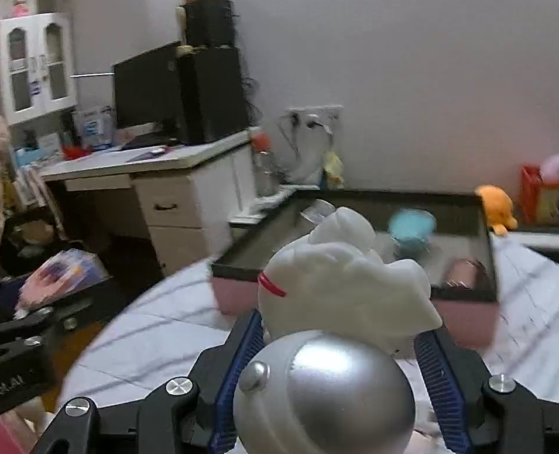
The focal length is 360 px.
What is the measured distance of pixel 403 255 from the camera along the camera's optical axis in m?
0.413

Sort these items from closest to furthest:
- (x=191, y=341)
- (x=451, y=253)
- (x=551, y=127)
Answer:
(x=191, y=341), (x=451, y=253), (x=551, y=127)

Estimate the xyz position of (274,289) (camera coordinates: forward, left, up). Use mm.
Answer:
(105, 2, -18)

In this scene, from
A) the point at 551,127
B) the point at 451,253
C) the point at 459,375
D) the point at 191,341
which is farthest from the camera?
the point at 551,127

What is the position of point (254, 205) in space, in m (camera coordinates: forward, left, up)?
(1.461, 0.100, 0.088)

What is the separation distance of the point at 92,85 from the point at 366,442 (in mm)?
2489

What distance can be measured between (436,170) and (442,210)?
969 mm

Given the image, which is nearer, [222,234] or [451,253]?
[451,253]

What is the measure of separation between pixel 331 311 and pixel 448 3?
1.376 metres

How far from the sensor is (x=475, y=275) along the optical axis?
288 millimetres

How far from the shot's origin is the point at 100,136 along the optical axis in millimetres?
1998

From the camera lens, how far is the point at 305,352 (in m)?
0.084

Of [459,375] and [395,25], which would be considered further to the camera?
[395,25]

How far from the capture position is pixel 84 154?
195.3 cm

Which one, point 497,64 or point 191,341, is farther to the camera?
point 497,64

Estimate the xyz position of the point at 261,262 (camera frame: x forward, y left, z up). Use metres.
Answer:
(0.447, 0.023, -0.044)

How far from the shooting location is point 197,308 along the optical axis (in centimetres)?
38.7

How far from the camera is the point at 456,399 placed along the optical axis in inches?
2.68

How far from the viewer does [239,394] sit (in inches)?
3.18

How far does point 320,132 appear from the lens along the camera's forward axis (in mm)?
1446

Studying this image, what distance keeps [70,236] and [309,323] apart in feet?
6.550

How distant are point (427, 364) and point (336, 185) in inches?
50.91

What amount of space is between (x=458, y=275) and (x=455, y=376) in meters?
0.252
